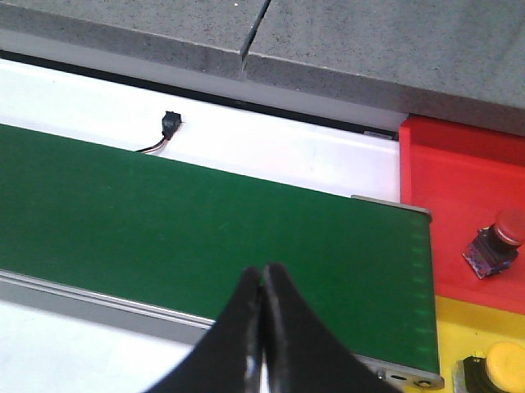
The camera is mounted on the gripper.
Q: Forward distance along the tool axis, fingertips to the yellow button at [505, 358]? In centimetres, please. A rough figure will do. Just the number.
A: 14
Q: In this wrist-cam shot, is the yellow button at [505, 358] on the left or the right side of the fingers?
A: right
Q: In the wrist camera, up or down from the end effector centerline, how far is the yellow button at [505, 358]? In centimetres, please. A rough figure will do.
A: 16 down
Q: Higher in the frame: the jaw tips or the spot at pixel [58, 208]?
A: the spot at pixel [58, 208]
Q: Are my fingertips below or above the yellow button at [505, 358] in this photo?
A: above
